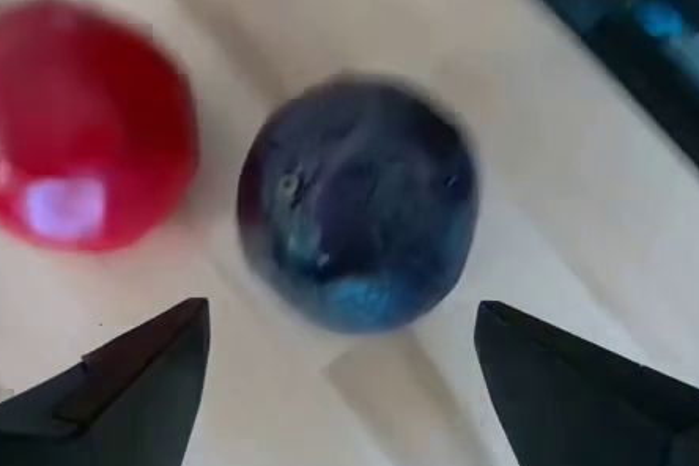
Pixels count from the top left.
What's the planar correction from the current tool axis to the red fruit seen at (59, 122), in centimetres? Left: 6.5cm, up: 4.1cm
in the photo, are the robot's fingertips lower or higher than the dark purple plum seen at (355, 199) Lower
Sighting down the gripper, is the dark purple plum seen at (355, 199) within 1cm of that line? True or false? False
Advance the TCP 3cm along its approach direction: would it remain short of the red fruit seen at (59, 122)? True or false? False
